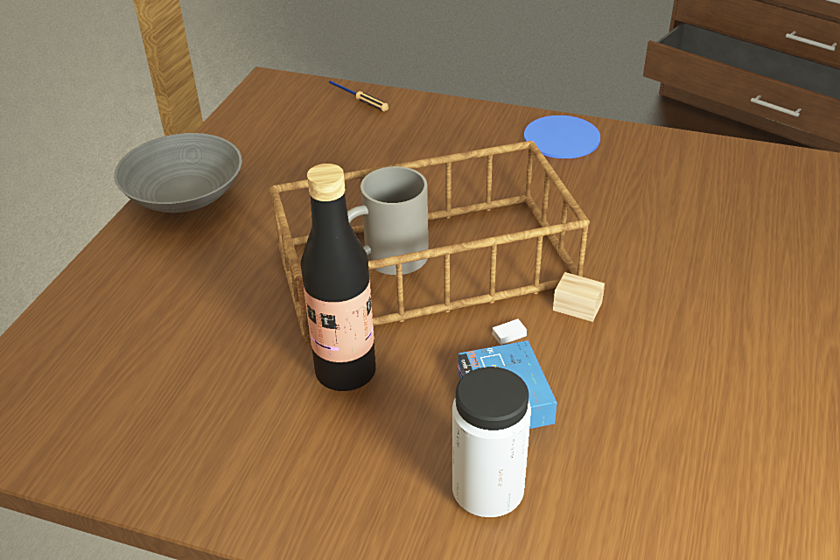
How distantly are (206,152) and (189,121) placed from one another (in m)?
1.429

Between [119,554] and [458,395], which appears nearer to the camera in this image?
[458,395]

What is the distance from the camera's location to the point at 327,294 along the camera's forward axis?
2.705 feet

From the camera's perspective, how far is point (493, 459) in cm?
73.7

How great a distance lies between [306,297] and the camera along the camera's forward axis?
0.847m

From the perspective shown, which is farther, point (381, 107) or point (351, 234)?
point (381, 107)

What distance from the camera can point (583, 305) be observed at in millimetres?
964

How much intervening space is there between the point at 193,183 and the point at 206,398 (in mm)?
362

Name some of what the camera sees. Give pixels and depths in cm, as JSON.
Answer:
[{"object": "bottle", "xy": [337, 287], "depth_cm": 81.9}, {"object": "coaster", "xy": [563, 136], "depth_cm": 123.2}]

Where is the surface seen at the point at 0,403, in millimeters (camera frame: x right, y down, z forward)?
(-402, 119, 902)

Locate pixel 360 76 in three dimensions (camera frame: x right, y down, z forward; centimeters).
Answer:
(-20.5, -70.7, 327.3)

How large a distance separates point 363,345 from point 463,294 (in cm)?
16.9

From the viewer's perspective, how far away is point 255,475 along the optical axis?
83.1 centimetres

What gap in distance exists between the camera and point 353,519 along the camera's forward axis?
2.607 ft

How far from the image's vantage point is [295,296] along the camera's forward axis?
985 millimetres

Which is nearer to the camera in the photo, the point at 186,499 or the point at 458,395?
the point at 458,395

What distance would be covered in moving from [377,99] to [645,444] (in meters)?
0.654

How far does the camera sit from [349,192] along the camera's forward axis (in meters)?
1.153
